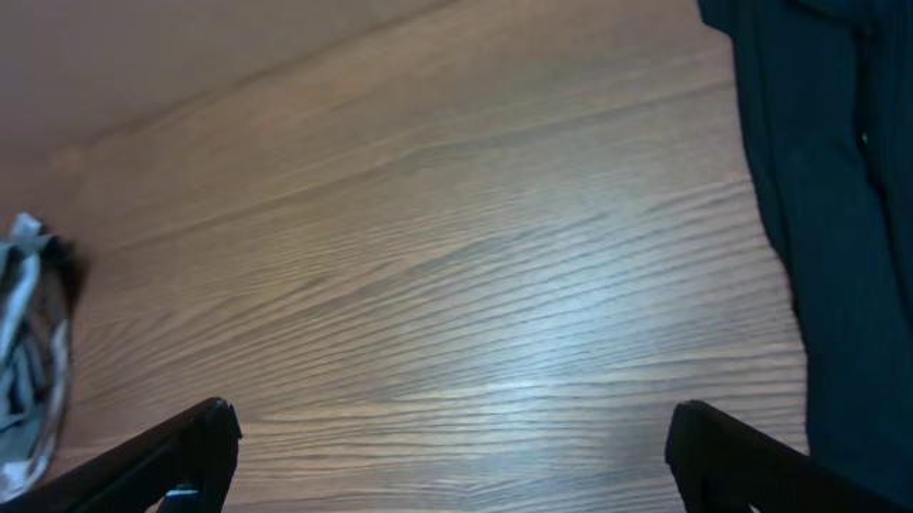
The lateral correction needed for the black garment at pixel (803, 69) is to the right.
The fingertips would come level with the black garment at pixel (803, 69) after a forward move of 285 millimeters.
